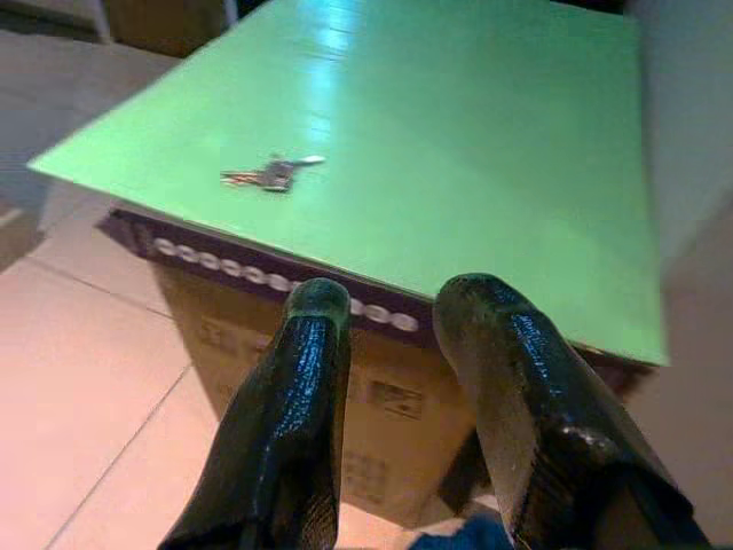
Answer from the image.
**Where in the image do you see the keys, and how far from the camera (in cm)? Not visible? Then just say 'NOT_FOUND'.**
(x=269, y=173), 35 centimeters

